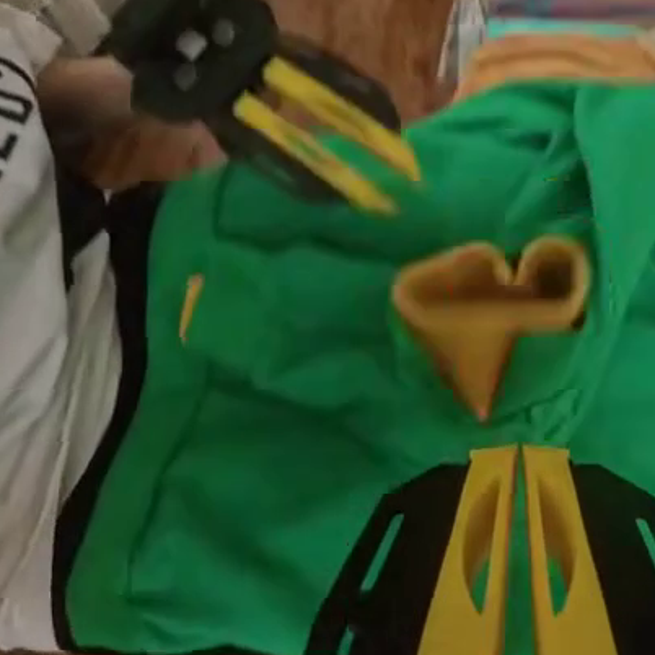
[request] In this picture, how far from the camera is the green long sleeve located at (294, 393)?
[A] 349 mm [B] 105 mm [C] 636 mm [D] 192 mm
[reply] A
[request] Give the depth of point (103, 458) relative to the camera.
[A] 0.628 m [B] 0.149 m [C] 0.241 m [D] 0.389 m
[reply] D
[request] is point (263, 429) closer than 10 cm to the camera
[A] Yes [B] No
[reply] B
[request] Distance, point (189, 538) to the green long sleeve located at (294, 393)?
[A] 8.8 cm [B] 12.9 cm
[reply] B
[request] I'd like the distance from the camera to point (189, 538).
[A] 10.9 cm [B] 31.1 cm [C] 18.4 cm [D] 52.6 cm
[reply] B
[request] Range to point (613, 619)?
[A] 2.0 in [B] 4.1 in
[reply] A
